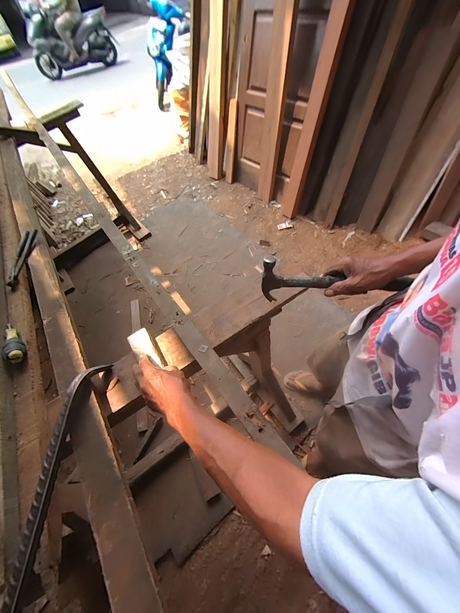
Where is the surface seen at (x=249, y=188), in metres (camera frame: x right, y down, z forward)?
(0.174, -1.025, 2.039)

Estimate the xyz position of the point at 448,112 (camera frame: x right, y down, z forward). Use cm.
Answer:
(98.5, -87.3, 105.5)

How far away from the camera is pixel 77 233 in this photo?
1926mm

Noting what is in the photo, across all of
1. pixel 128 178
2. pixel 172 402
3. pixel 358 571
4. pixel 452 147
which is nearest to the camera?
pixel 358 571

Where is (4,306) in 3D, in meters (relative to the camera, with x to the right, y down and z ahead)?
(-0.576, -0.001, 0.599)

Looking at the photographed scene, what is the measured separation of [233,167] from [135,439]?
2139 mm

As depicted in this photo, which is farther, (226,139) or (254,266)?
(226,139)

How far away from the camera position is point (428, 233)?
4.448ft

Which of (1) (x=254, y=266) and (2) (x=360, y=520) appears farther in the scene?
(1) (x=254, y=266)

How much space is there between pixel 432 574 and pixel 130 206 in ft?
8.076

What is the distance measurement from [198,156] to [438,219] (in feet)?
6.659

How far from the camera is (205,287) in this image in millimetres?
1569

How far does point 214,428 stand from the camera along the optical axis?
0.335 meters

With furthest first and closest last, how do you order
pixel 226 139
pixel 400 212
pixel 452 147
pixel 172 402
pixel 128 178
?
pixel 128 178 → pixel 226 139 → pixel 400 212 → pixel 452 147 → pixel 172 402

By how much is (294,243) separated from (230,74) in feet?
3.870

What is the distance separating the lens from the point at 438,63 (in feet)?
3.270

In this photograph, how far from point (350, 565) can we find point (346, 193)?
5.851ft

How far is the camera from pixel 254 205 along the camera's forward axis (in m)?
1.947

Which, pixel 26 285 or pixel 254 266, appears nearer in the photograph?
pixel 26 285

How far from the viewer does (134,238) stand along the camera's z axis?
1.812 meters

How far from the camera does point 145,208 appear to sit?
6.833 feet

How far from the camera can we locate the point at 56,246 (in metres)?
1.852

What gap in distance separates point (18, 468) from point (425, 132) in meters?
1.877
